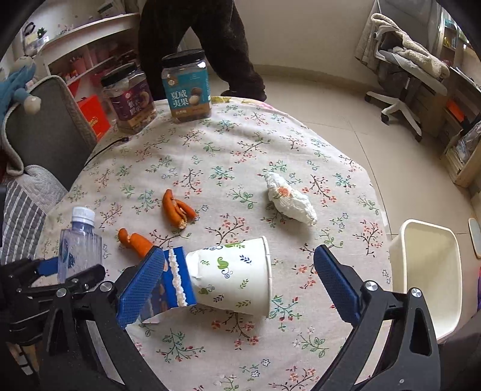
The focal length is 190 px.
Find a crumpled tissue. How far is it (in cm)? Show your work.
Pixel: (290, 201)
Endpoints: (266, 183), (316, 222)
Size in pixels = √((316 - 266)² + (222 - 183)²) = 63 px
Real size ≈ 8.0 cm
Depth = focal length · real size / size in pixels = 190 · 8.0 / 63 = 24.1 cm
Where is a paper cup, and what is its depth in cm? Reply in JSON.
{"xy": [237, 276], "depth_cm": 15.0}
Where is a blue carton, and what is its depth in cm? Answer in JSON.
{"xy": [169, 276], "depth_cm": 14.0}
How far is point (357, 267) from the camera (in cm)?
18.8
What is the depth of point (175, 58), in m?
0.267
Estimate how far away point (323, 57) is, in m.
1.041
